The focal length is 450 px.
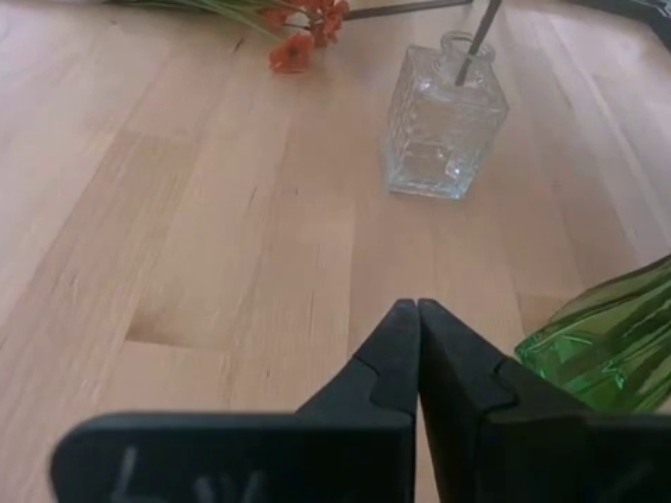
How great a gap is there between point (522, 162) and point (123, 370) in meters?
0.282

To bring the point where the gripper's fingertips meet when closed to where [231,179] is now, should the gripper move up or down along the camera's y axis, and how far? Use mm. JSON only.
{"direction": "up", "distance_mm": 59}

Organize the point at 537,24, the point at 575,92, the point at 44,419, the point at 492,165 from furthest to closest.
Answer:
the point at 537,24, the point at 575,92, the point at 492,165, the point at 44,419

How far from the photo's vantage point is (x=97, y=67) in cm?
30.2

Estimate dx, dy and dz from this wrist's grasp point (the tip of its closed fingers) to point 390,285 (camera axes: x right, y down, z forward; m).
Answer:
(0.010, -0.001, 0.126)

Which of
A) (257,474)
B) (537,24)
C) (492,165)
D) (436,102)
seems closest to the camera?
(257,474)

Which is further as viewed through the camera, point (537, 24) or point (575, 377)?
point (537, 24)

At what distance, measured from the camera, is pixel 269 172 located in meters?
0.270

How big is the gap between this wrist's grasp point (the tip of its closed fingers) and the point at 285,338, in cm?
10.9

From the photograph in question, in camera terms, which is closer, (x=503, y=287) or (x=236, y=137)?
(x=503, y=287)

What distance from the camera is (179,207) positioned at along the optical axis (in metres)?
0.243

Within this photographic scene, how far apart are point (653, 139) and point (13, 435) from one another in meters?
0.479

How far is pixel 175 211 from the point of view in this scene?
241mm

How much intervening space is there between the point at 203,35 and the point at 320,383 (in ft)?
0.923

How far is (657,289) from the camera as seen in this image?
0.537 feet

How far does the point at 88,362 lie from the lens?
187 mm

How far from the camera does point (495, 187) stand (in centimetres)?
29.9

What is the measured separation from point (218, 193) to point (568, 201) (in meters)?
0.231

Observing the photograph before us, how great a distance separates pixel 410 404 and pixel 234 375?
0.144 m

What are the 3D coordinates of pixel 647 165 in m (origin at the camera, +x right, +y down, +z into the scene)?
(0.257, -0.071, 0.352)

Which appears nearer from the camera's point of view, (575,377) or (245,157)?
(575,377)

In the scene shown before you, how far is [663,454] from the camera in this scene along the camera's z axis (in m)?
0.033

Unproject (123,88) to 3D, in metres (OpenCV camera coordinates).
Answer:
(-0.132, -0.102, 0.293)

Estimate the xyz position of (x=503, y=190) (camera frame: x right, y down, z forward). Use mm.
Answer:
(114, -41, 299)

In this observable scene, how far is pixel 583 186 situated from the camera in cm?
31.8

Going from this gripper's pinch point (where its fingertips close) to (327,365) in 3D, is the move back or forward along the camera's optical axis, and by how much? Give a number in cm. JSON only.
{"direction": "forward", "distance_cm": 9.4}

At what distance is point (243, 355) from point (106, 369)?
0.173 feet
